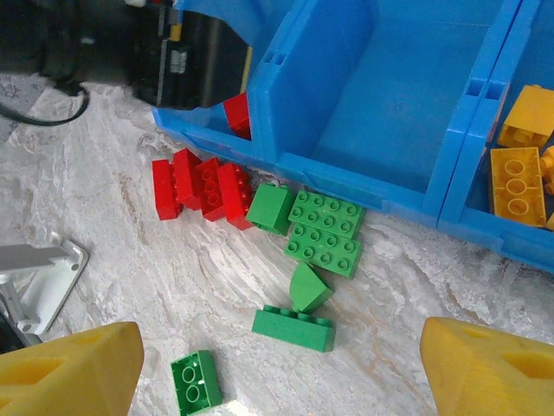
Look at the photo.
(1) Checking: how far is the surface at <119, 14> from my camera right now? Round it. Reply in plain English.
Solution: The camera sees the surface at <119, 14> at a depth of 20 centimetres.
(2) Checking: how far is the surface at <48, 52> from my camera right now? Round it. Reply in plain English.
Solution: The camera sees the surface at <48, 52> at a depth of 18 centimetres.
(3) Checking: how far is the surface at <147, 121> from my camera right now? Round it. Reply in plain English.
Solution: The camera sees the surface at <147, 121> at a depth of 47 centimetres.
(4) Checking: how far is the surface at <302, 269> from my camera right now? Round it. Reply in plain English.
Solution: The camera sees the surface at <302, 269> at a depth of 29 centimetres.
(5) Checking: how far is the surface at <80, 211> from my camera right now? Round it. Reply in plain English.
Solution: The camera sees the surface at <80, 211> at a depth of 46 centimetres.
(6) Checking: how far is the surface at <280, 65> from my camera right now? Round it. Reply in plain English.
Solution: The camera sees the surface at <280, 65> at a depth of 27 centimetres.
